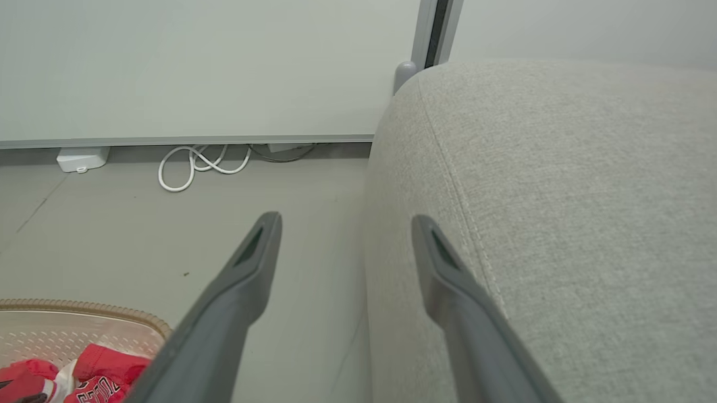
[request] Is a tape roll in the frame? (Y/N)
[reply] N
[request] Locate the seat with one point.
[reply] (594, 203)
